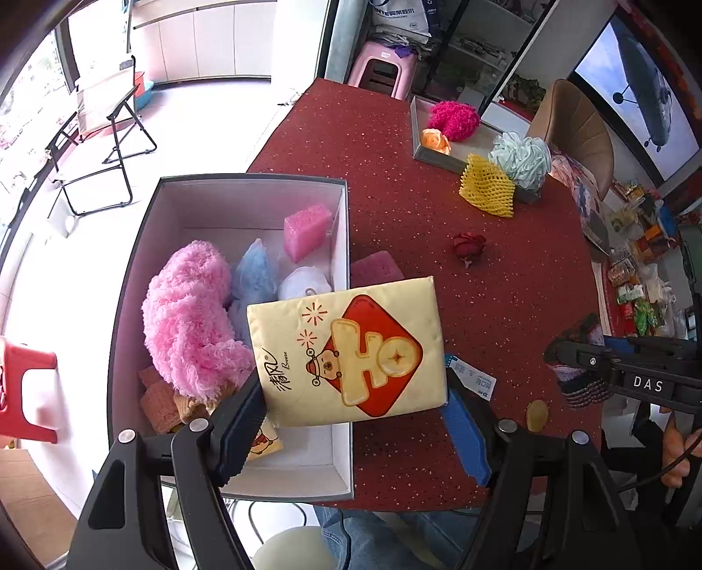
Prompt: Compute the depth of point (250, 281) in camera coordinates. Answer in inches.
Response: 9.5 inches

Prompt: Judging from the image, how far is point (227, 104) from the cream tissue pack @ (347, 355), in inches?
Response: 65.5 inches

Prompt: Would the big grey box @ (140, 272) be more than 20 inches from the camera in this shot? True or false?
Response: False

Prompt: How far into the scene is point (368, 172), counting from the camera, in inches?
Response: 14.7 inches

